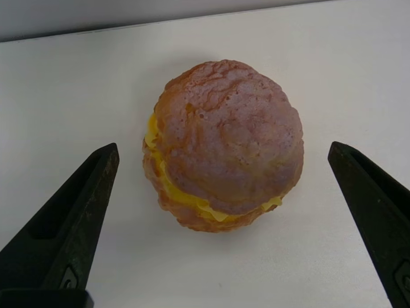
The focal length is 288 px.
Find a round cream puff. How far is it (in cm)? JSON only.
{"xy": [228, 140], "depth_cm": 10.5}
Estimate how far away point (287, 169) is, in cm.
11.3
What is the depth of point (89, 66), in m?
0.178
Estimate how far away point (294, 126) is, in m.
0.112
